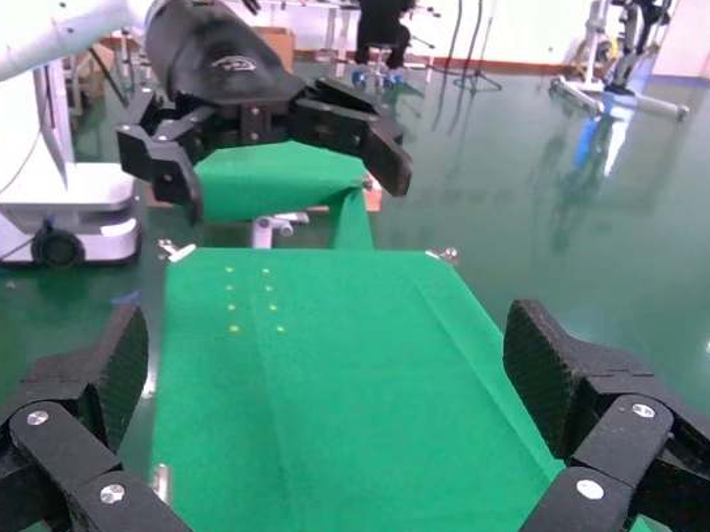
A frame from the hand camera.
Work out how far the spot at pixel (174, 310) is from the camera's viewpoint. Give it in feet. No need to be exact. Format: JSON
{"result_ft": 3}
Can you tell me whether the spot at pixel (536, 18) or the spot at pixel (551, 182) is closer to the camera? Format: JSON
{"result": "spot at pixel (551, 182)"}
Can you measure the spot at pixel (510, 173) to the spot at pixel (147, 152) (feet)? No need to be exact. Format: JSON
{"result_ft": 11}
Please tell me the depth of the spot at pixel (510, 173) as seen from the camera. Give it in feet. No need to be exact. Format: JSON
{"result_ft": 11}
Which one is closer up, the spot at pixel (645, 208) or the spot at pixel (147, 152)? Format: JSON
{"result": "spot at pixel (147, 152)"}
